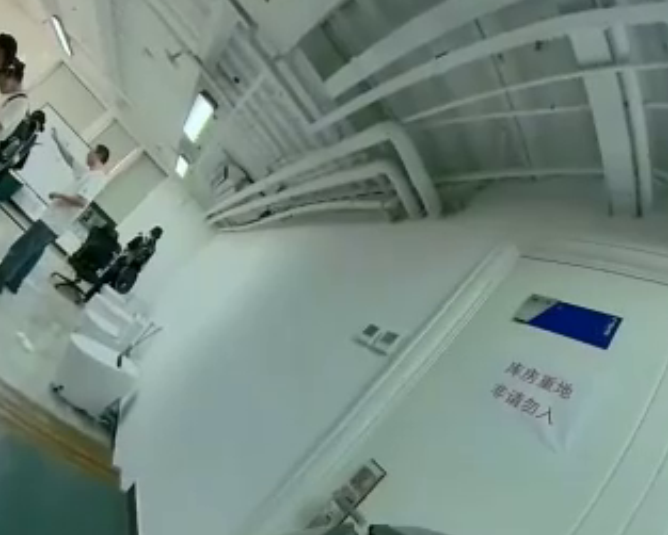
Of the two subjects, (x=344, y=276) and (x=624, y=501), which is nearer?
(x=624, y=501)

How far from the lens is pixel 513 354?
77.6 centimetres

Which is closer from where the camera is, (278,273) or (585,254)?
(585,254)

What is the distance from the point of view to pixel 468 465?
600 mm

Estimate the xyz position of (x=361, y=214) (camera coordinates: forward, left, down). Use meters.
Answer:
(2.347, -0.192, -0.380)

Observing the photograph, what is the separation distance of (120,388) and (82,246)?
3.020 m

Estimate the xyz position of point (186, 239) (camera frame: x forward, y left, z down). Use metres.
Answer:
(5.418, 2.474, -0.549)

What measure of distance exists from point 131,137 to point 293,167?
4.145 meters

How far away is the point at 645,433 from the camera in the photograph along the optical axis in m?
0.425

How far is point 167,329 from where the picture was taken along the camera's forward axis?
3421 mm

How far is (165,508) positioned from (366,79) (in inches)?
89.98

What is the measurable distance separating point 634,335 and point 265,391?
52.83 inches

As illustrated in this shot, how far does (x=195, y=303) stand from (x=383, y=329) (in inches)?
110.17

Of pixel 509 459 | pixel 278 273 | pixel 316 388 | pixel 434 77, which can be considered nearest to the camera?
pixel 509 459

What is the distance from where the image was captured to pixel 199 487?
107.0 centimetres

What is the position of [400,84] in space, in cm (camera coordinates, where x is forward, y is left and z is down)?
(130.2, -25.3, -75.9)

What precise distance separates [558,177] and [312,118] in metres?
1.332

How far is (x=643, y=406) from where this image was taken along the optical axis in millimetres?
470

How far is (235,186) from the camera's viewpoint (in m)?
4.196

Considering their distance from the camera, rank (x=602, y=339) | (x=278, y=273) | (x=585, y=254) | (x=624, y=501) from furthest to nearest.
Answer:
(x=278, y=273) > (x=585, y=254) > (x=602, y=339) > (x=624, y=501)

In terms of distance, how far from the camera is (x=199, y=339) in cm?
242.2

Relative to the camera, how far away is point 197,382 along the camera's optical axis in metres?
1.858

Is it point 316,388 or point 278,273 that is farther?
point 278,273
